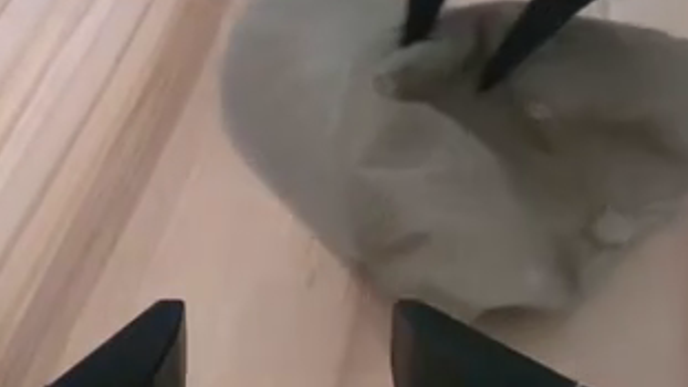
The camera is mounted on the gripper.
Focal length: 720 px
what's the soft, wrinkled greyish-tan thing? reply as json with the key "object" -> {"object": "piece of fabric"}
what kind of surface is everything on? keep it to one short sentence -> it's a light wooden surface with visible grain and stripes.
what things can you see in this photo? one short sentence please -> there's a crumpled grey-tan cloth, a light wooden surface, two dark gripper fingers at the bottom and two black prongs at the top.
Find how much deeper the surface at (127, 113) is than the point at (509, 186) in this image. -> ~6.9 cm
